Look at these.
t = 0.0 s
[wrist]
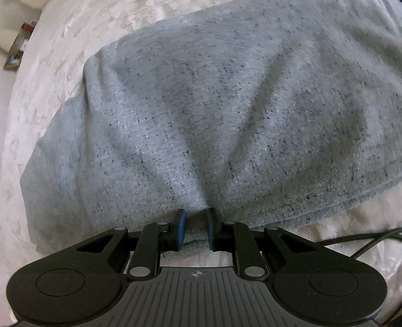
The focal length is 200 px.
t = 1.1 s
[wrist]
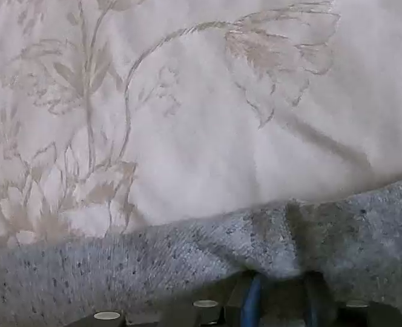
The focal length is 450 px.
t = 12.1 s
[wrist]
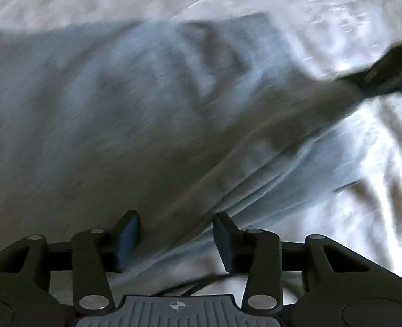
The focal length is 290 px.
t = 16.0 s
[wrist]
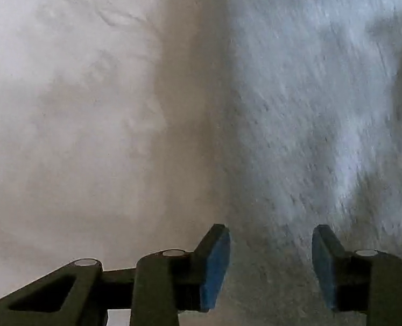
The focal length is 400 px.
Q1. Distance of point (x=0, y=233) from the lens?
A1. 0.219 m

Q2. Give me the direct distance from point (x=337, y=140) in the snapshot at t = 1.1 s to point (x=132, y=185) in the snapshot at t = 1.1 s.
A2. 0.071 m

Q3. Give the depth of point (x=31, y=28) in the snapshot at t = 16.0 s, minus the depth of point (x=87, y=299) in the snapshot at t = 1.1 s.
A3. 0.136 m

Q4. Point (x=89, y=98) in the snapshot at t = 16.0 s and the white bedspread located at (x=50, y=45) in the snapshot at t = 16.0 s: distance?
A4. 0.069 m

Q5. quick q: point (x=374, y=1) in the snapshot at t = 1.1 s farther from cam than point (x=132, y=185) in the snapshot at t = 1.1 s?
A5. no

